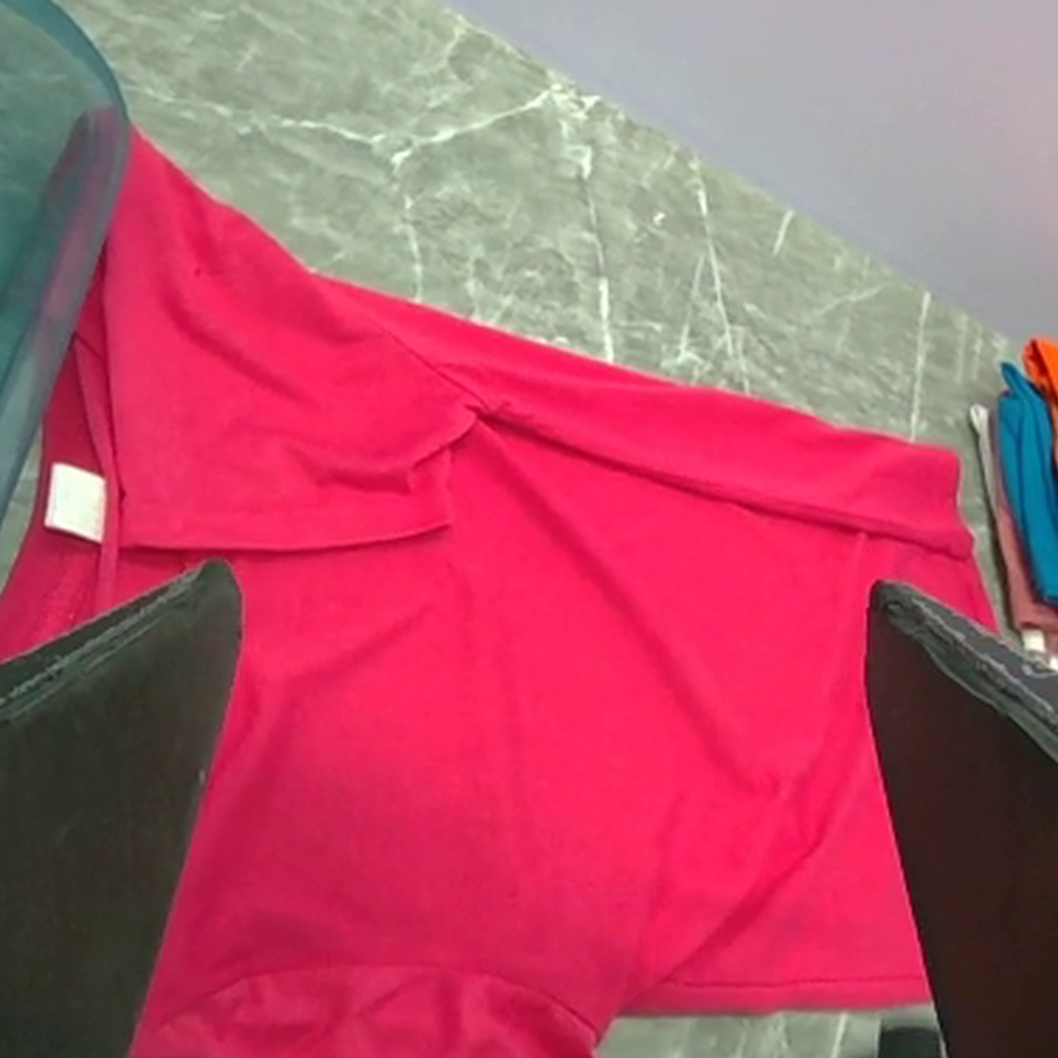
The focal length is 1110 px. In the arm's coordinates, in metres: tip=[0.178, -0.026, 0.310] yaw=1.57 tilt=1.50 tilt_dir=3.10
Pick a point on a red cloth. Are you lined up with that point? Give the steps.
Red cloth: at (544, 786)
Where the gripper would land if it went straight down: (58, 950)
Gap right in the picture ≈ 0.179 m
Gap up in the picture ≈ 0.090 m
Picture right, in the arm's axes = (cos(yaw), sin(yaw)) = (cos(1.57), sin(1.57)) = (0.001, 1.000)
Picture up, in the arm's axes = (-sin(yaw), cos(yaw)) = (-1.000, 0.001)
Move = gap right × picture right + gap up × picture up = 0.179 × (0.001, 1.000) + 0.090 × (-1.000, 0.001) = (-0.090, 0.179) m
Target = tip + move = (0.178, -0.026) + (-0.090, 0.179) = (0.088, 0.153) m
Distance to move = √((-0.090)² + 0.179²) = 0.200 m
Lined up (within 0.02 m)? 0.200 ≥ 0.02, so no
